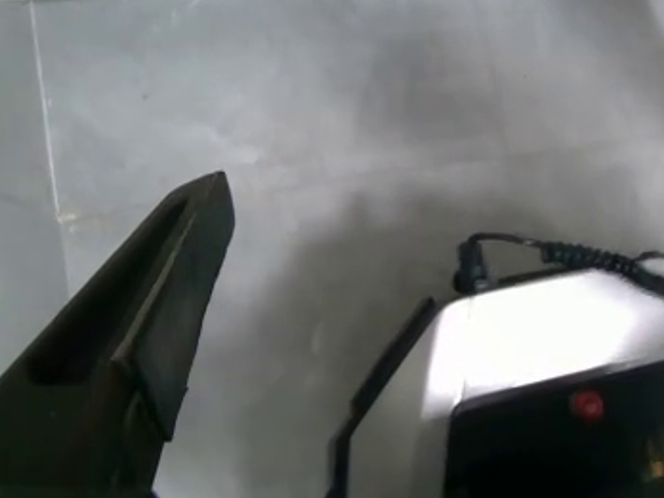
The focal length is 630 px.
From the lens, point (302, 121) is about 0.776 meters away.
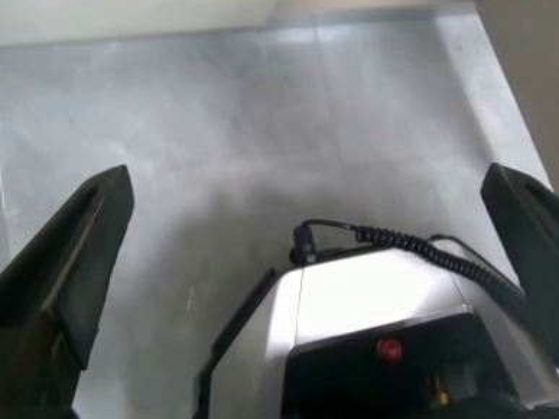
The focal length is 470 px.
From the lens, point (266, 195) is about 0.791 meters away.
